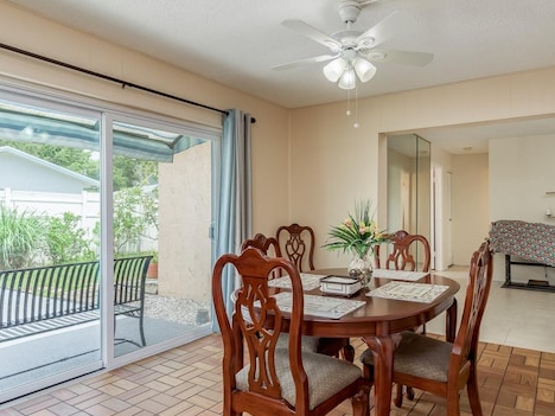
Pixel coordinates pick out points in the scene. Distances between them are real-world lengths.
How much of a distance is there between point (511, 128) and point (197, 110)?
4537 millimetres

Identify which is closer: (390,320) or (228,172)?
(390,320)

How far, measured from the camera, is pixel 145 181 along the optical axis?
3.40 meters

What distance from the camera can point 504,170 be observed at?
6186 millimetres

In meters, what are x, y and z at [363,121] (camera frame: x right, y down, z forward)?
(0.96, -0.96, 4.31)

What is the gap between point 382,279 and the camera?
8.66 ft

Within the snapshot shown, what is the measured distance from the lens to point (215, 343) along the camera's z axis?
363 cm

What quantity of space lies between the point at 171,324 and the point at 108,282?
32.6 inches

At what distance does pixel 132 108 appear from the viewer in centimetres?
320

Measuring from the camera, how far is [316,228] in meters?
4.67

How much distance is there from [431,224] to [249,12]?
18.8 ft

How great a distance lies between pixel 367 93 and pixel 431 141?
2.91 metres

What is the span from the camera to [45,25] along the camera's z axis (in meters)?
2.63

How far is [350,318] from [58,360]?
7.74ft

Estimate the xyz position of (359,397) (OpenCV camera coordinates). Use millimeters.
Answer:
(388, 890, 1812)

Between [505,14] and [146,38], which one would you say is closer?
[505,14]

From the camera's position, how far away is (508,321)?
13.2 feet

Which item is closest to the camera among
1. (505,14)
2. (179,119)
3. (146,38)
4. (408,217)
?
(505,14)

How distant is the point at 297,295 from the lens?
4.97ft

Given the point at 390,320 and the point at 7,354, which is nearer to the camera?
the point at 390,320

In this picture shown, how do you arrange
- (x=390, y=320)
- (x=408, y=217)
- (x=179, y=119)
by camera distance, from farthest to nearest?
(x=408, y=217)
(x=179, y=119)
(x=390, y=320)

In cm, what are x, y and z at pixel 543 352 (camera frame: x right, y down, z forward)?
(225, 122, 318)

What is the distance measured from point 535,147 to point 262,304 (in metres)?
6.16
